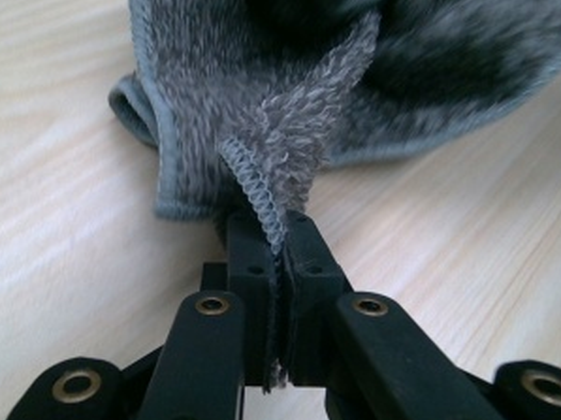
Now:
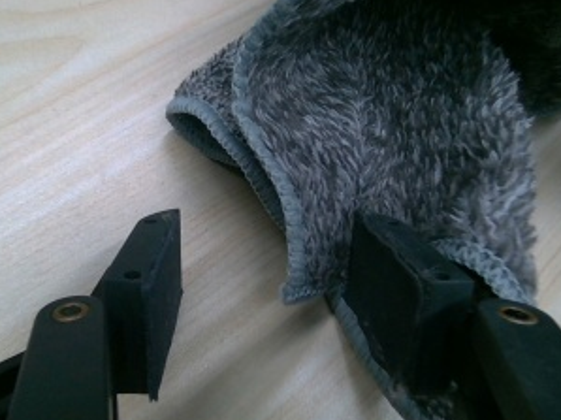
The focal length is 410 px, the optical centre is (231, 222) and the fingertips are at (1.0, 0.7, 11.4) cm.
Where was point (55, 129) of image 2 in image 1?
[27, 198]
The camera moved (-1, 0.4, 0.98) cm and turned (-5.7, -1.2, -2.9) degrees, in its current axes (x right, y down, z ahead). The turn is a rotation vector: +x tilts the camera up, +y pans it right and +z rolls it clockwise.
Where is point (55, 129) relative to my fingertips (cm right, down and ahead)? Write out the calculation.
In image 1: (27, 198)
Lens distortion: small
Without the rotation = (27, 198) rotated by (5.7, 1.2, 2.9) degrees = (38, 147)
Parallax in y = 147 - 129 = 18 px
Pixels from centre = 147 - 222 = -75 px
Depth = (focal length * move down - pixels from centre * move ahead) / parallax = (410 * 0.4 - (-75) * 0.98) / 18 = (164 - (-73.5)) / 18 = 237.5 / 18 = 13.2 cm
Right of the camera = (x - centre x) * depth / focal length = (55 - 231) * 13.2 / 410 = -5.7 cm
Down from the camera = (y - centre y) * depth / focal length = (129 - 222) * 13.2 / 410 = -3.0 cm
Offset = (right, down, depth) - fingertips = (-5.7, -3.0, 13.2) - (1.0, 0.7, 11.4) = (-6.7, -3.7, 1.8) cm
Would the fingertips close on that exact spot? no
